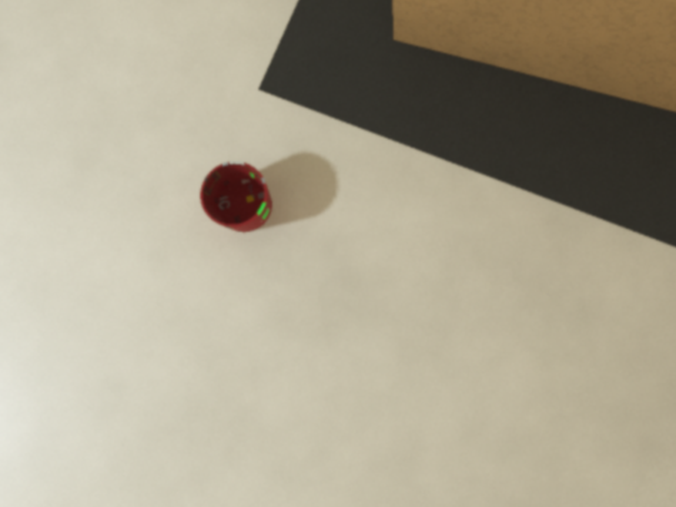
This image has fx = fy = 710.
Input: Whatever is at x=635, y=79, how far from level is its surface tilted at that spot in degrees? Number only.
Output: 90
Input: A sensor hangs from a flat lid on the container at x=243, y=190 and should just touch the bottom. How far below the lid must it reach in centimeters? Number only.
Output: 2.6
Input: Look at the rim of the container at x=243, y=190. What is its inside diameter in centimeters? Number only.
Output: 3.3
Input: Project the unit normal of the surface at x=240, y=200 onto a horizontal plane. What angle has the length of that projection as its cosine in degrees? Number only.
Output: 90
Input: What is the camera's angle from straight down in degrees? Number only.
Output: 11
